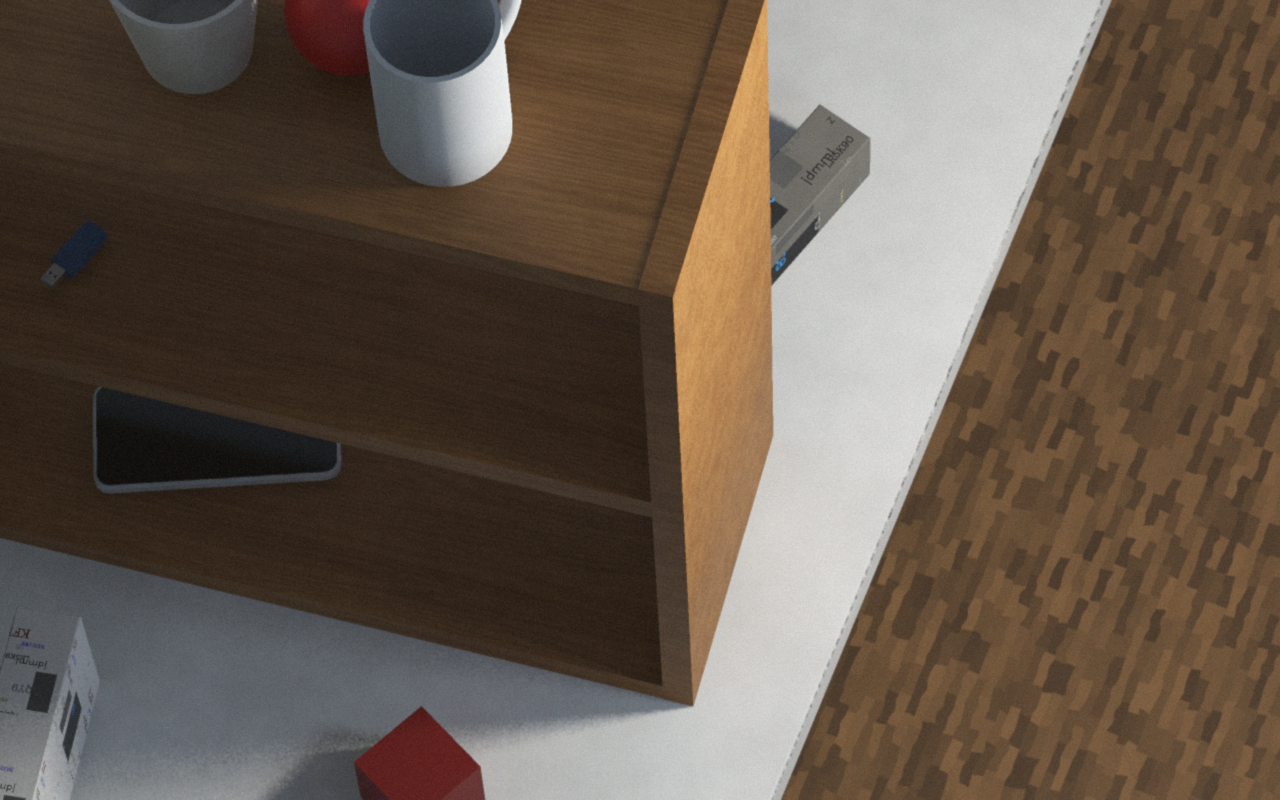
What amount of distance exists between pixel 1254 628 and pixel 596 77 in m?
1.398

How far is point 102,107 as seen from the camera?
2617 mm

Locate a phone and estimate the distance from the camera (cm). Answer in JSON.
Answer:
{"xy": [196, 448], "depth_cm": 305.5}

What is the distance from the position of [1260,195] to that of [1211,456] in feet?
0.746

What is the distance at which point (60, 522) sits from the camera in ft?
9.992

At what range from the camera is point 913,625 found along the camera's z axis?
153.55 inches

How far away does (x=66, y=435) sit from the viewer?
3.071 metres

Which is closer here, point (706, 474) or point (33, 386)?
point (706, 474)

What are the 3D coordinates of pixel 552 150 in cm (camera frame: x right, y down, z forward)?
(-4.3, -12.3, 259.9)

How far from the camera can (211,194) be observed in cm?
259.8

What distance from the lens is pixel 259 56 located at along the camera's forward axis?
8.622 ft

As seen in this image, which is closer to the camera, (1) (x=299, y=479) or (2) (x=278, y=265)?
(2) (x=278, y=265)

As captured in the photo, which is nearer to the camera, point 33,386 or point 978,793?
point 33,386

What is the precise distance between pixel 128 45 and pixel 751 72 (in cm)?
31.1

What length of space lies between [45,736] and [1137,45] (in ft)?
4.855

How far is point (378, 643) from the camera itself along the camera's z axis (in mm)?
3025

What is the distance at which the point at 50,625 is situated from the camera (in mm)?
2937

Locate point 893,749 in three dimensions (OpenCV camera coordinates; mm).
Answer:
(185, 255, 3856)
